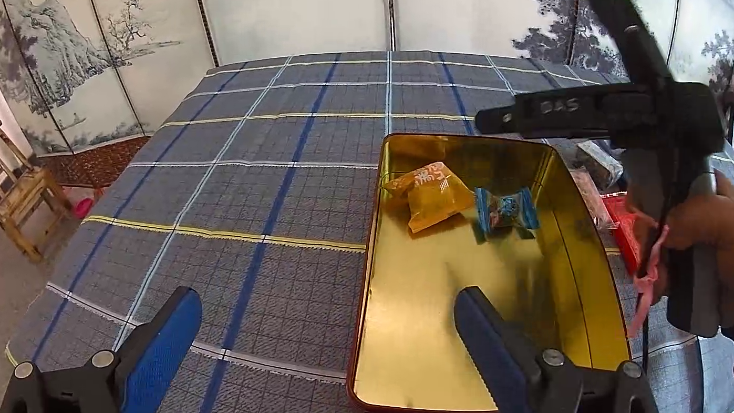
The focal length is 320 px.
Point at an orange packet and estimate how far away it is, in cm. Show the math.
Pixel: (431, 193)
Edges: (419, 168), (441, 221)
Apparent size = √((441 - 419)² + (221 - 168)²) = 57 px
Real size ≈ 5.0 cm
Depth = focal length × real size / apparent size = 320 × 5.0 / 57 = 28.1 cm
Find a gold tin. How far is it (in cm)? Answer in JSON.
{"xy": [436, 378], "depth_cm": 18.0}
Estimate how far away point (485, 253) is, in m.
0.245
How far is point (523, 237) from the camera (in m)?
0.250
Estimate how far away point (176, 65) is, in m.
0.886
